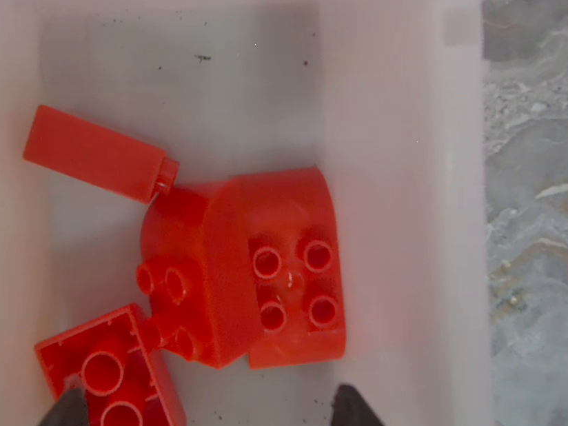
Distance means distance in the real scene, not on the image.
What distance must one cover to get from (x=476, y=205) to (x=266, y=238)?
2.71 inches

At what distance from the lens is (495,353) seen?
195 millimetres

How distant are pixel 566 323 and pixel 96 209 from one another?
17.7 cm

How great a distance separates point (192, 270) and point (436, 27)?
8.5 centimetres

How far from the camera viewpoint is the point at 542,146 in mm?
186

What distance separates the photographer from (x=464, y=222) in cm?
9.9

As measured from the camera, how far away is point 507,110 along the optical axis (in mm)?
182

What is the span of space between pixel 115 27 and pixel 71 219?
6.6cm

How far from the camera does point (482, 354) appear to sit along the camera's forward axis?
0.10 m

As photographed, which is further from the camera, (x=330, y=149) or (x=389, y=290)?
(x=330, y=149)

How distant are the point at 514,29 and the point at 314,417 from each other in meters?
0.15

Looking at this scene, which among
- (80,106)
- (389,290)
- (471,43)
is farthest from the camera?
(80,106)

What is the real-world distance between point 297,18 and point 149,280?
0.317 ft

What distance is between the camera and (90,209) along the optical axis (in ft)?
0.52

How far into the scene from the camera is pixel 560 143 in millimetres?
187

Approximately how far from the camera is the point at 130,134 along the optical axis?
0.512ft

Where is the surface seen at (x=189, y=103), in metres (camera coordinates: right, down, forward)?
(-0.034, -0.037, 0.158)

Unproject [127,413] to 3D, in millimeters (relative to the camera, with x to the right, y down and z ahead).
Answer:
(-50, 58, 148)

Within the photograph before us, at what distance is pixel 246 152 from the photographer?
0.16 meters

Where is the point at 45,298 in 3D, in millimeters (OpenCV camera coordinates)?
(-80, 27, 149)

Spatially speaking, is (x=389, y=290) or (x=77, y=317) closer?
(x=389, y=290)

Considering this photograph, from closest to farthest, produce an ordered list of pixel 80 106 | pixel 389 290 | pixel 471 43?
pixel 471 43 < pixel 389 290 < pixel 80 106

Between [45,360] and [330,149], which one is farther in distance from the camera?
[330,149]
